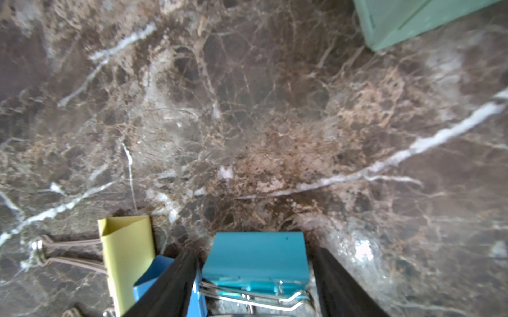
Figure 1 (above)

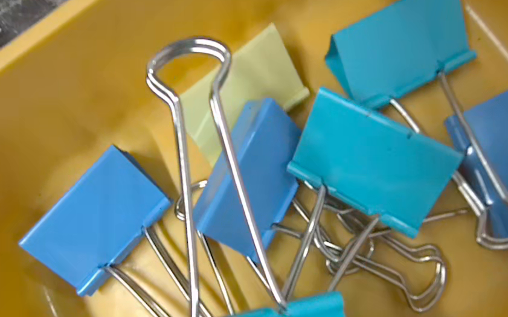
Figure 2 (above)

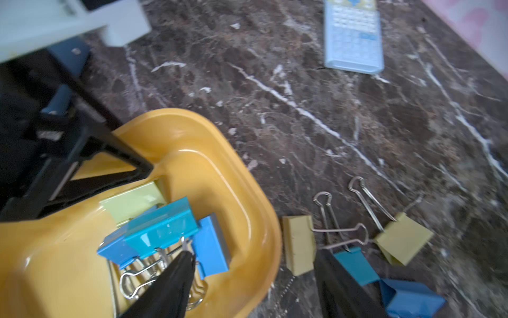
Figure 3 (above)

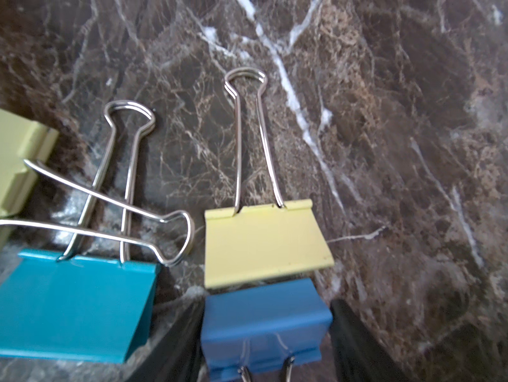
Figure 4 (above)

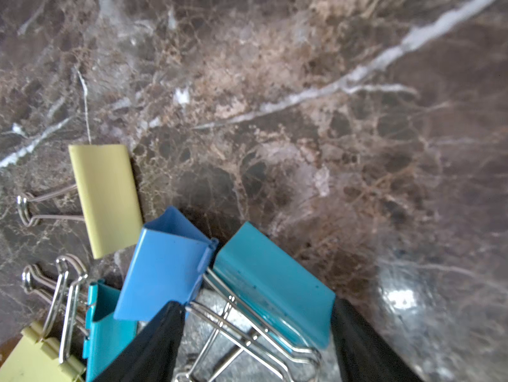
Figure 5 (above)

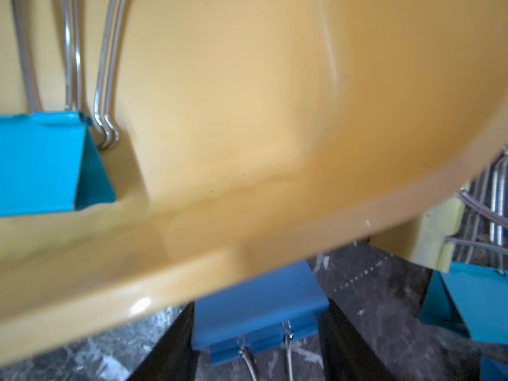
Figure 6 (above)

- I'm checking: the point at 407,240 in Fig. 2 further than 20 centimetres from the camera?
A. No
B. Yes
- A
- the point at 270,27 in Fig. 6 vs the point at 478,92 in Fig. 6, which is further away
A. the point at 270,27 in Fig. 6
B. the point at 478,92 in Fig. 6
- A
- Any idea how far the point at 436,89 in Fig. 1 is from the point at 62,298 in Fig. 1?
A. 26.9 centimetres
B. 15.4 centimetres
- A
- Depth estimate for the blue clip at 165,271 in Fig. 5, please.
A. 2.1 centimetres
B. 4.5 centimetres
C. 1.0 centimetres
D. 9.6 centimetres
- D
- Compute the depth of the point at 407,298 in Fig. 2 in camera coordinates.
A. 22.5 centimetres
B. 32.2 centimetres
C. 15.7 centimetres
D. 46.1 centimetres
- C
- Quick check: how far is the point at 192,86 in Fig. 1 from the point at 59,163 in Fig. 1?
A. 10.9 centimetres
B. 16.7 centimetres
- A
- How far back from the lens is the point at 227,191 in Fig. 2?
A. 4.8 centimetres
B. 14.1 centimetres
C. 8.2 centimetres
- B
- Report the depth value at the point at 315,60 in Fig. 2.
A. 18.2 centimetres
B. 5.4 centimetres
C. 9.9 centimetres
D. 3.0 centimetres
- A
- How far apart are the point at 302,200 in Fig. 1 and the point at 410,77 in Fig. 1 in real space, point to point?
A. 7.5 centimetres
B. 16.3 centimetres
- A
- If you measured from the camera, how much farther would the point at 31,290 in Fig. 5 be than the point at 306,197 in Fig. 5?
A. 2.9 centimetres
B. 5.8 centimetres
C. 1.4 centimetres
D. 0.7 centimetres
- B
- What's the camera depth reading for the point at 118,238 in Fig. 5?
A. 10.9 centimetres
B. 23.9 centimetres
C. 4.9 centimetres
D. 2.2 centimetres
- A
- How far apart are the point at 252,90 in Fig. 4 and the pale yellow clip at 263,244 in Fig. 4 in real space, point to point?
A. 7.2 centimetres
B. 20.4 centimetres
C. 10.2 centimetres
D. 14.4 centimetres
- A
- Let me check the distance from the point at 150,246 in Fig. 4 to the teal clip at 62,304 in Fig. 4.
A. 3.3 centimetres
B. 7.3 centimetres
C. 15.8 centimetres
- A
